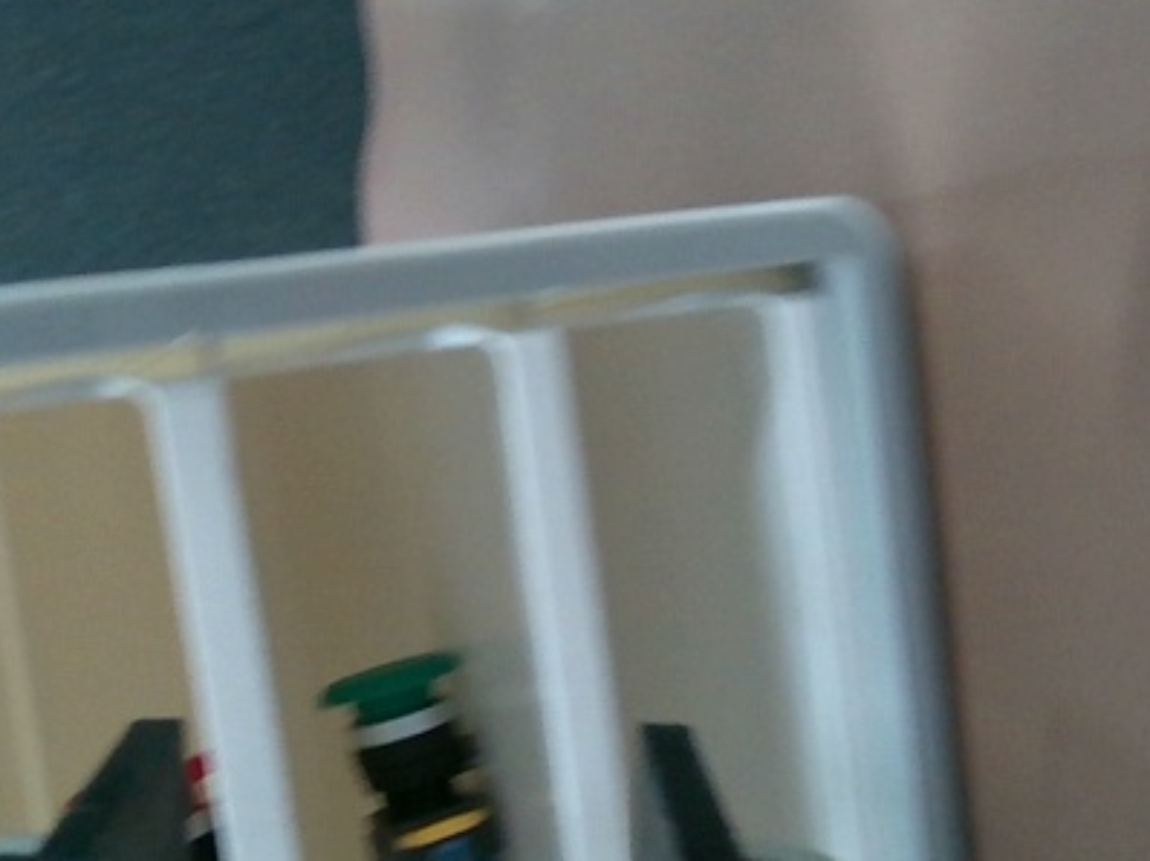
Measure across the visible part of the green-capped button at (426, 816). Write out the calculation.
Real span ≈ 3.3 cm
Opposite edges: (366, 837), (490, 796)
Span in the image = √((490 − 366)² + (837 − 796)²) = 131 px
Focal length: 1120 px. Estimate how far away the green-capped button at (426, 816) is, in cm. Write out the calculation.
Distance = focal length × real span ÷ span in the image = 1120 × 3.3 ÷ 131 = 28.2 cm
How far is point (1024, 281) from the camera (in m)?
0.22
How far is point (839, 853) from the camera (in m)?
0.26
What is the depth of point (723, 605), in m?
0.26
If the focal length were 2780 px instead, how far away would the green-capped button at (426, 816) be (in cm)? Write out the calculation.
Distance = focal length × real span ÷ span in the image = 2780 × 3.3 ÷ 131 = 70.0 cm
